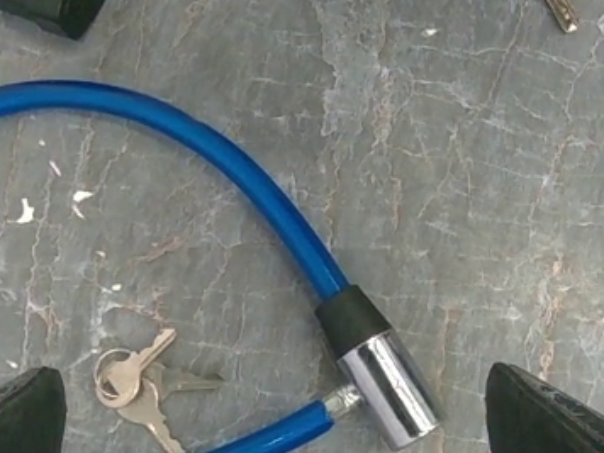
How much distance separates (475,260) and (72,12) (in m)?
0.192

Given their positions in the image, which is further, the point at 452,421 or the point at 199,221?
the point at 199,221

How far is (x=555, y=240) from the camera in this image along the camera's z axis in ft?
0.943

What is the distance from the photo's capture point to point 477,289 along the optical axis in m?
0.286

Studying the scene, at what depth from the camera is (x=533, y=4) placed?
309mm

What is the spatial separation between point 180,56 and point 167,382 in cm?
13.7

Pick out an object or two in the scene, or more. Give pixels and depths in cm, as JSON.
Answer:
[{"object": "chrome barrel", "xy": [391, 389], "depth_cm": 25.8}]

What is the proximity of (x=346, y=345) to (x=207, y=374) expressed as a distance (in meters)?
0.061

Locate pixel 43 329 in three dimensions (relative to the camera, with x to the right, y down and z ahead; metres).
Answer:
(-0.107, 0.043, 0.297)

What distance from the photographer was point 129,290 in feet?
0.976

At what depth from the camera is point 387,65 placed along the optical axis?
309mm

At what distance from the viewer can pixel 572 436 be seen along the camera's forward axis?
0.341 ft

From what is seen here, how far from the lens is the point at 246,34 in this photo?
12.50 inches

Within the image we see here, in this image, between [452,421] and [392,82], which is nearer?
[452,421]

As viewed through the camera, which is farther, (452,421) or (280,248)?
(280,248)

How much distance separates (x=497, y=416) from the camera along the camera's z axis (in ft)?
0.453

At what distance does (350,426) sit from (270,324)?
0.165 feet

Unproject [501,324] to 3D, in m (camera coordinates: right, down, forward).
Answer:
(0.077, 0.038, 0.282)
